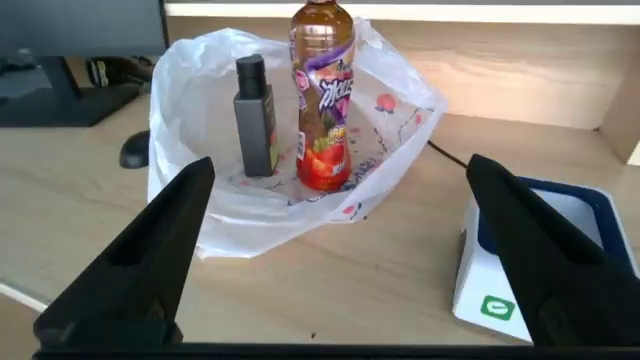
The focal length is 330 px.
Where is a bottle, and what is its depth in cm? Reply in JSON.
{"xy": [254, 96], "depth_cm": 34.2}
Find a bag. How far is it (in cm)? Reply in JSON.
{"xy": [203, 134], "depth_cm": 39.7}
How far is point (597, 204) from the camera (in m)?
0.256
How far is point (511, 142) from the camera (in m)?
0.460
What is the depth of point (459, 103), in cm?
54.8
